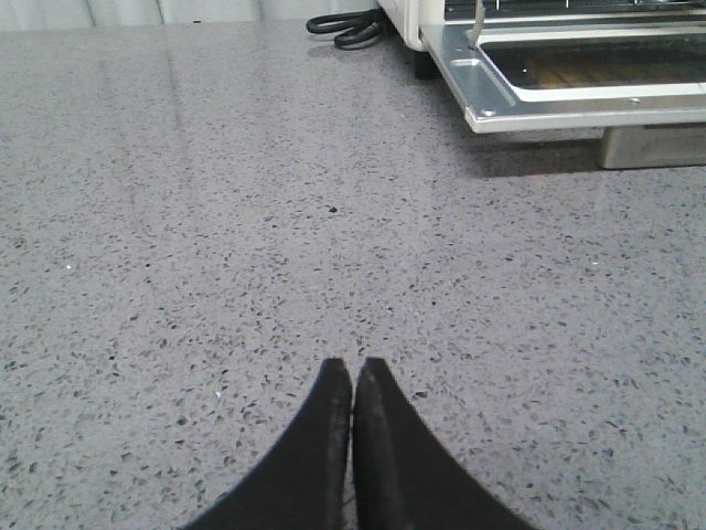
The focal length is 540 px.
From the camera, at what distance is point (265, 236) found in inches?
9.65

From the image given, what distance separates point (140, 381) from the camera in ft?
0.583

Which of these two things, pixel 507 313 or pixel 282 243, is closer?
pixel 507 313

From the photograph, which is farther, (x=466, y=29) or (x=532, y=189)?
(x=466, y=29)

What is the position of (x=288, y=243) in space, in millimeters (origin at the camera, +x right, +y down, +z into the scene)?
(-29, 0, 240)

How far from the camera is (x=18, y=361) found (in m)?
0.187

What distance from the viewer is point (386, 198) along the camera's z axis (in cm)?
27.0

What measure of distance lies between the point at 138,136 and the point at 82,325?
0.576 ft

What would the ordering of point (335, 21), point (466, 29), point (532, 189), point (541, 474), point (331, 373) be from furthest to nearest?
point (335, 21)
point (466, 29)
point (532, 189)
point (541, 474)
point (331, 373)

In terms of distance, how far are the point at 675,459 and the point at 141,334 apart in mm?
172

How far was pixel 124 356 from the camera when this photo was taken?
18.7 cm

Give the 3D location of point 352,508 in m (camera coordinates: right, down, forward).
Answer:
(0.000, 0.047, 0.098)

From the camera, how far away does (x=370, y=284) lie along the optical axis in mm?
215

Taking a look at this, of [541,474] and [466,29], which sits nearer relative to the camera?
[541,474]

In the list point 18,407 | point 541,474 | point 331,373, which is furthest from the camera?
point 18,407

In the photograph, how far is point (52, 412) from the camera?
168mm

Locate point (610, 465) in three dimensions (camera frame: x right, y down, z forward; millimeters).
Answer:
(70, 60, 149)

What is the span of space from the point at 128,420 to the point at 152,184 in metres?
0.154

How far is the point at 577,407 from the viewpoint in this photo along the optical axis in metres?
0.164

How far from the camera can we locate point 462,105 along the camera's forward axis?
280mm

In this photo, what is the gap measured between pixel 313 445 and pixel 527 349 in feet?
0.406

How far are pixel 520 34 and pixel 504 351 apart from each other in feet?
0.877

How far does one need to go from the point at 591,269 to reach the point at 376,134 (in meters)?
0.163
